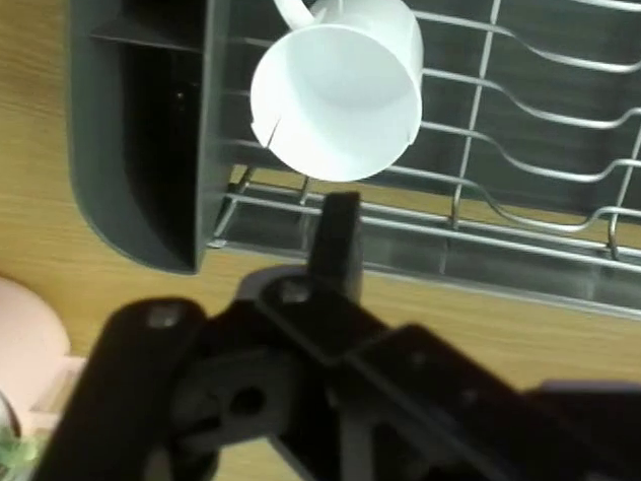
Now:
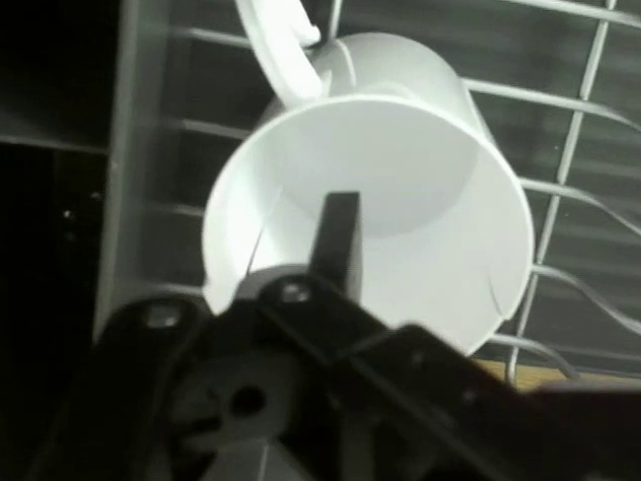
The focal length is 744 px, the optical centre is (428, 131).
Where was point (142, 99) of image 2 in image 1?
[221, 24]
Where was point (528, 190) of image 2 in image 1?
[462, 81]
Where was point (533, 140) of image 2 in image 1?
[463, 49]
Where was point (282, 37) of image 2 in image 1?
out of view
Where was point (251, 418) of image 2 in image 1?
on the gripper
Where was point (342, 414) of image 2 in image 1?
on the gripper
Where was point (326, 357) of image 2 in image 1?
on the gripper
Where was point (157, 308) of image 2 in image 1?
on the gripper
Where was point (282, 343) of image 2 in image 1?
on the gripper
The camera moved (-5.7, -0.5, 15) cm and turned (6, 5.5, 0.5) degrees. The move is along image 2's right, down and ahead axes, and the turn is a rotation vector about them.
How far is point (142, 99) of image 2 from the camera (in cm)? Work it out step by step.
Same point in image 1: (221, 24)
Lens distortion: small
With the camera's turn undone = (221, 24) rotated by (-6, -5.5, -0.5) degrees = (143, 103)
Disparity in y = 103 - 99 = 4 px, too small to triangulate
Estimated depth ≈ 14.8 cm
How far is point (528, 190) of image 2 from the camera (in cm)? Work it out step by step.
Same point in image 1: (462, 81)
Lens distortion: small
With the camera's turn undone = (462, 81) rotated by (-6, -5.5, -0.5) degrees = (390, 159)
Disparity in x = 390 - 528 = -138 px
Pixels from centre = 390 - 428 = -38 px
Depth = (focal length · move right - pixels from centre · move ahead) / disparity = (744 · (-5.7) - (-38) · 15) / (-138) = (-4240.8 - (-570)) / (-138) = -3670.8 / (-138) = 26.6 cm
